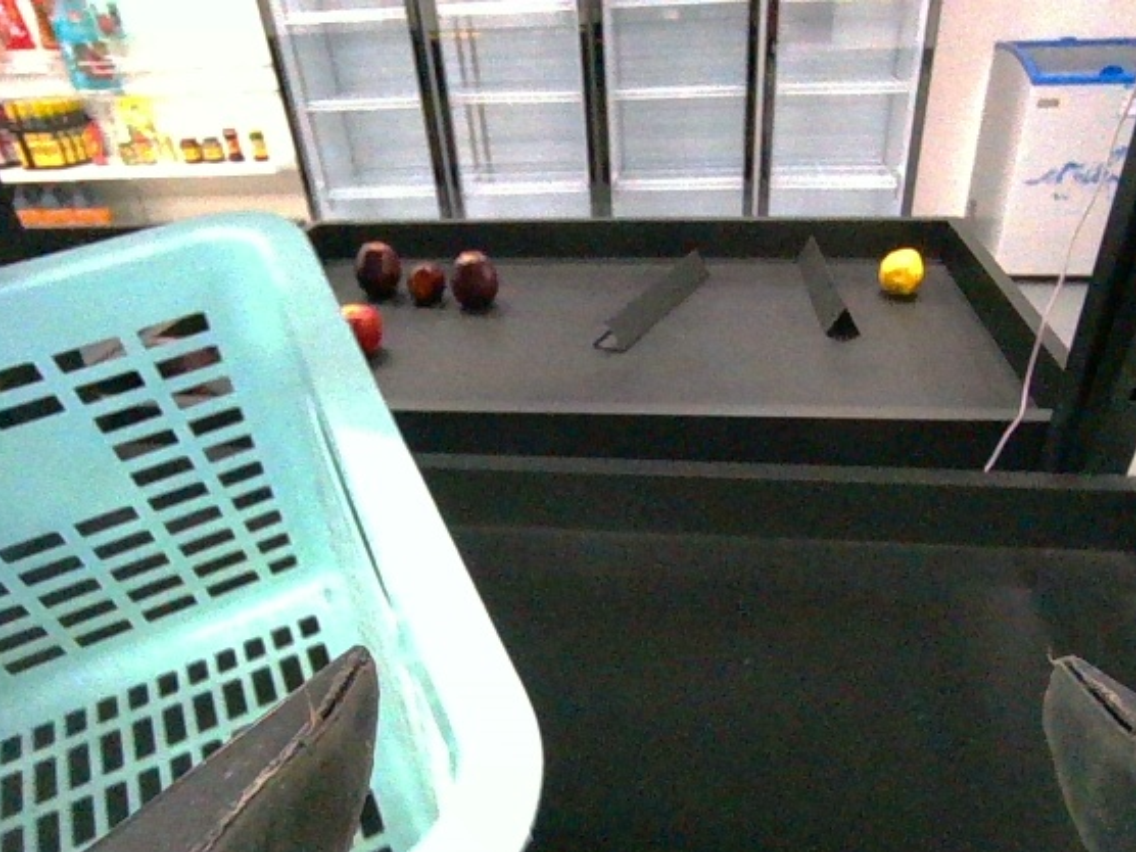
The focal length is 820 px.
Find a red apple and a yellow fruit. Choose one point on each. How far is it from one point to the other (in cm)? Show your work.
Red apple: at (472, 285), depth ≈ 130.8 cm
Yellow fruit: at (904, 266), depth ≈ 131.4 cm
Difference across the image ≈ 69.7 cm
Depth difference = 131.4 - 130.8 = 0.6 cm
Total distance = √(difference across the image² + depth difference²) = √(69.7² + 0.6²) = 69.7 cm
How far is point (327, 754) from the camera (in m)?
0.08
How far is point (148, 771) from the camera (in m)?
0.36
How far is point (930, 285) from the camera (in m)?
1.39
